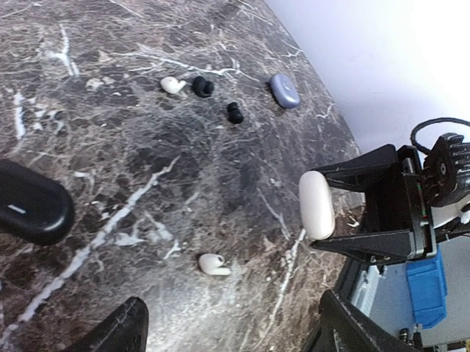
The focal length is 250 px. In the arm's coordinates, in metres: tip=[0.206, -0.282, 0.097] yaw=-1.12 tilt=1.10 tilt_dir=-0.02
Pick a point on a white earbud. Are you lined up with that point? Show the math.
White earbud: pixel (211, 263)
Spot straight below the gripper: (148, 304)
Error right in the picture: about 0.044 m
Error up in the picture: about 0.034 m
Picture right, in the arm's axes = (cos(yaw), sin(yaw)) = (cos(-1.12), sin(-1.12)) = (0.436, -0.900)
Picture up, in the arm's axes = (-sin(yaw), cos(yaw)) = (0.900, 0.436)
Move = error right * picture right + error up * picture up = 0.044 * (0.436, -0.900) + 0.034 * (0.900, 0.436) = (0.050, -0.025) m
Target = tip + move = (0.206, -0.282) + (0.050, -0.025) = (0.256, -0.307) m
Distance to move = sqrt(0.050^2 + (-0.025)^2) = 0.056 m
Lined up (within 0.02 m)? 0.056 >= 0.02, so no
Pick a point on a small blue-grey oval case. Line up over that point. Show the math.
Small blue-grey oval case: pixel (284, 92)
Spot straight below the gripper: (148, 304)
Error right in the picture: about 0.162 m
Error up in the picture: about 0.294 m
Picture right, in the arm's axes = (cos(yaw), sin(yaw)) = (cos(-1.12), sin(-1.12)) = (0.436, -0.900)
Picture up, in the arm's axes = (-sin(yaw), cos(yaw)) = (0.900, 0.436)
Move = error right * picture right + error up * picture up = 0.162 * (0.436, -0.900) + 0.294 * (0.900, 0.436) = (0.335, -0.018) m
Target = tip + move = (0.206, -0.282) + (0.335, -0.018) = (0.541, -0.300) m
Distance to move = sqrt(0.335^2 + (-0.018)^2) = 0.335 m
Already lined up (within 0.02 m)? 0.335 >= 0.02, so no
